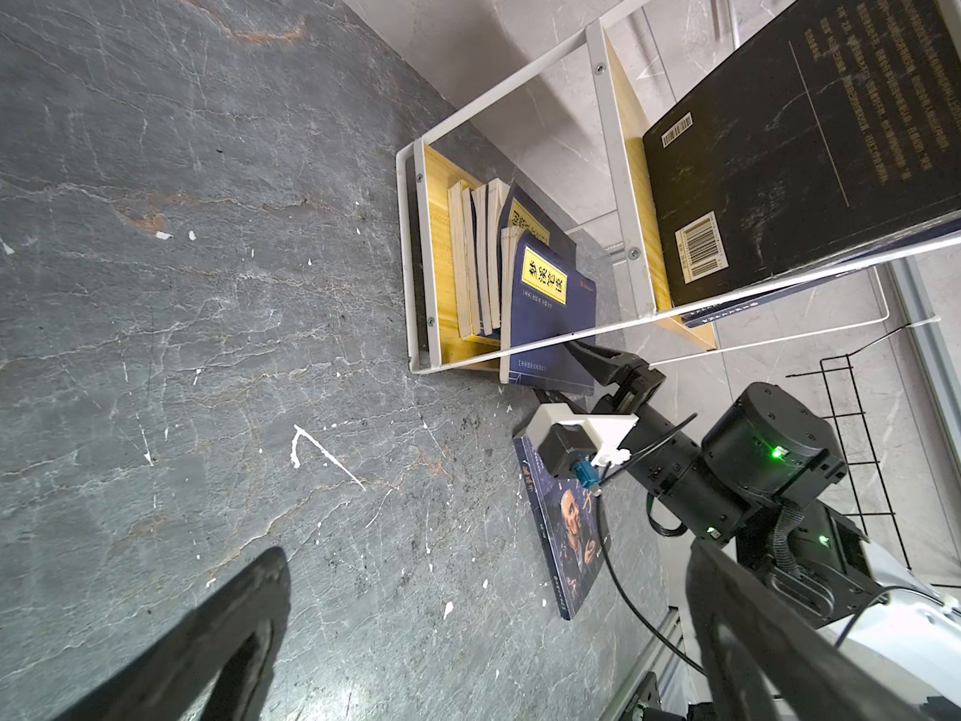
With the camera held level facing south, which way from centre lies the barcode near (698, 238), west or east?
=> west
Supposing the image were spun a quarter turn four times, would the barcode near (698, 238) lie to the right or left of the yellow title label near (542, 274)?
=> right
